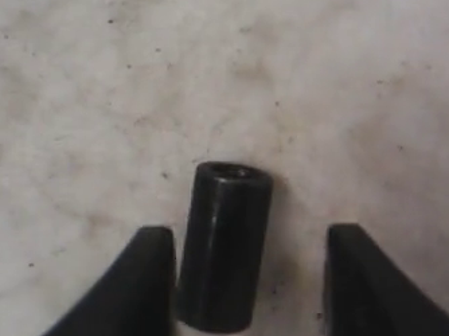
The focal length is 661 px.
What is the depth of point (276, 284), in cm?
15.6
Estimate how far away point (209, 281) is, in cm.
14.1
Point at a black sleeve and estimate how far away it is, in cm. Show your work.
Pixel: (221, 246)
Edges: (209, 333), (237, 164)
Size in the image = sqrt((237 - 209)^2 + (333 - 164)^2) = 171 px
Physical size: about 3.6 cm
Distance = focal length * physical size / size in the image = 661 * 3.6 / 171 = 13.9 cm
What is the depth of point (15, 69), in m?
0.158
